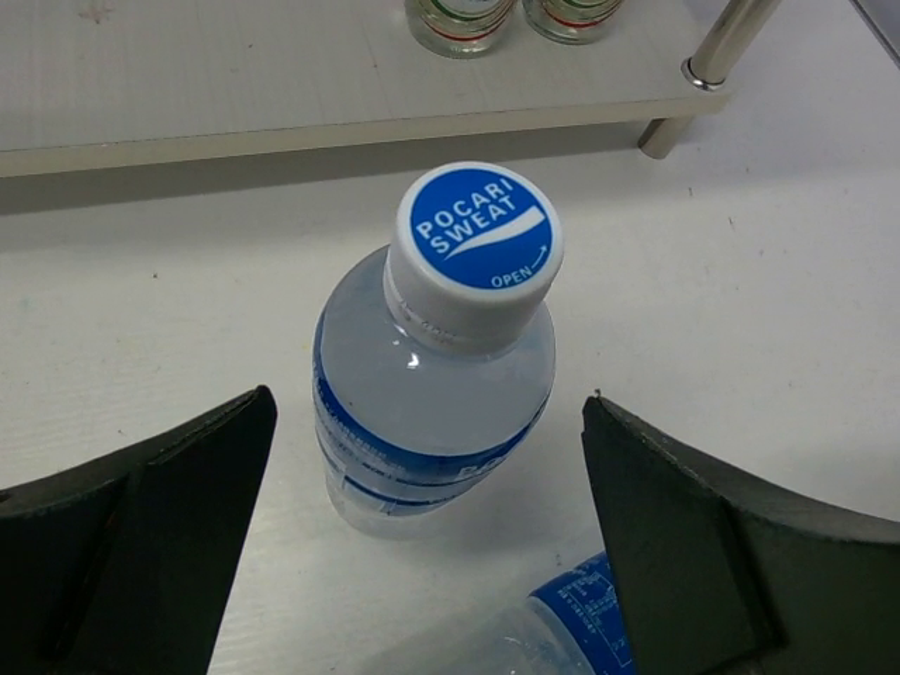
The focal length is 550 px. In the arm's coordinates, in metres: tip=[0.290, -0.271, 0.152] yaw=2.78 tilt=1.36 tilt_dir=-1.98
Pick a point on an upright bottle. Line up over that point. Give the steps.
Upright bottle: at (436, 352)
Spot straight below the gripper: (426, 406)
Offset right in the picture: about -0.005 m
Offset up in the picture: about -0.005 m, after correcting for the viewing angle (in raw pixels, the point is above the landing spot)
Picture right, in the arm's axes = (cos(yaw), sin(yaw)) = (cos(2.78), sin(2.78)) = (-0.935, 0.354)
Picture up, in the arm's axes = (-sin(yaw), cos(yaw)) = (-0.354, -0.935)
Move = offset right * picture right + offset up * picture up = -0.005 * (-0.935, 0.354) + (-0.005) * (-0.354, -0.935) = (0.006, 0.003) m
Target = tip + move = (0.290, -0.271) + (0.006, 0.003) = (0.296, -0.268) m
Distance to move = sqrt(0.006^2 + 0.003^2) = 0.007 m
Lined up before the move (within 0.02 m)? 0.007 < 0.02, so yes
